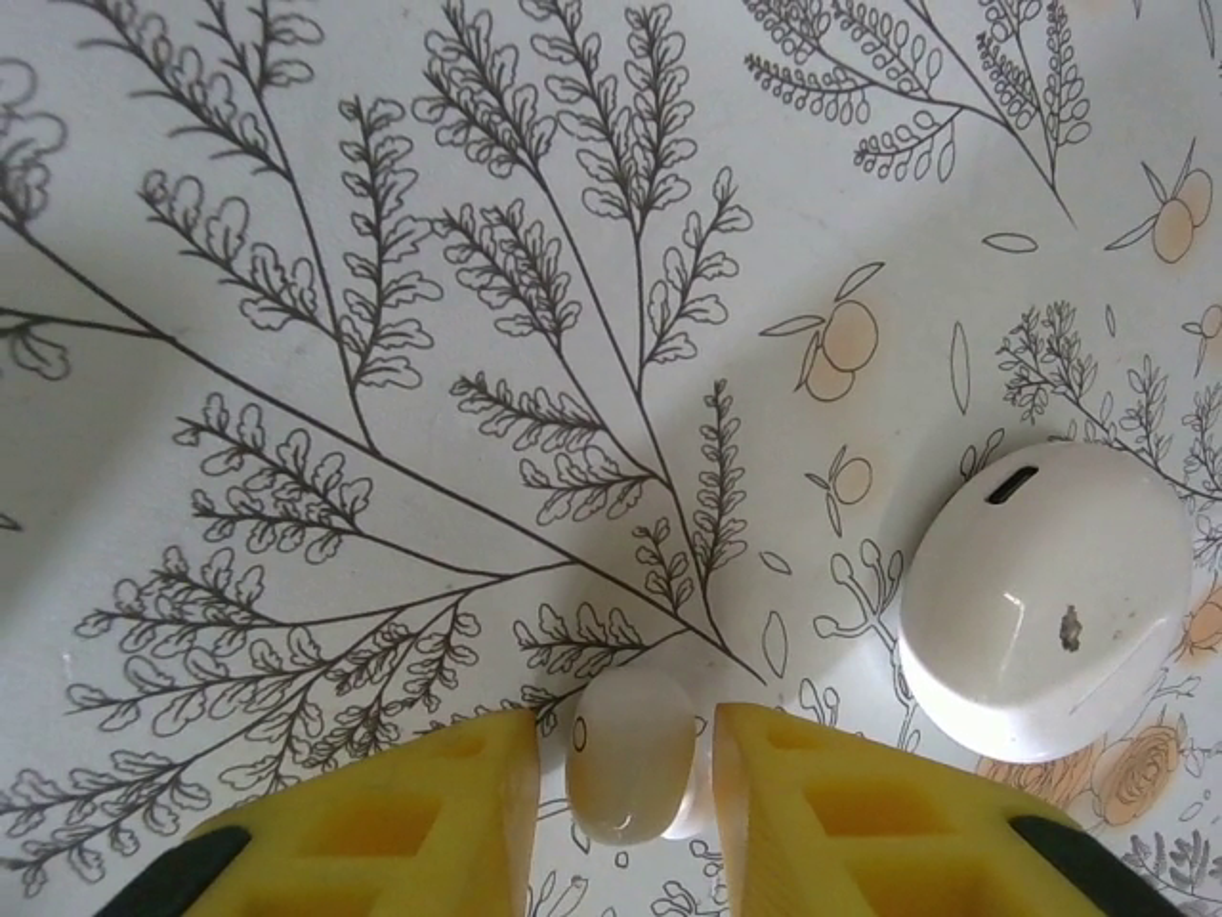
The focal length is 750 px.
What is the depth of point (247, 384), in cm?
6.9
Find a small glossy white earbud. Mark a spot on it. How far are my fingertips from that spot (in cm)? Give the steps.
Where the fingertips would meet: pixel (626, 742), depth ~ 9.3 cm
Small glossy white earbud: pixel (634, 768), depth ~ 8.9 cm
Forward = object depth - fingertip depth = 8.9 - 9.3 = -0.4 cm
Right of the fingertips ~ 0.1 cm
Down from the fingertips ~ 0.1 cm
Straight-line distance = sqrt(forward**2 + right**2 + down**2) = sqrt((-0.4)**2 + 0.1**2 + 0.1**2) = 0.4 cm
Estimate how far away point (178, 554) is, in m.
0.070
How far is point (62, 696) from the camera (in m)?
0.069
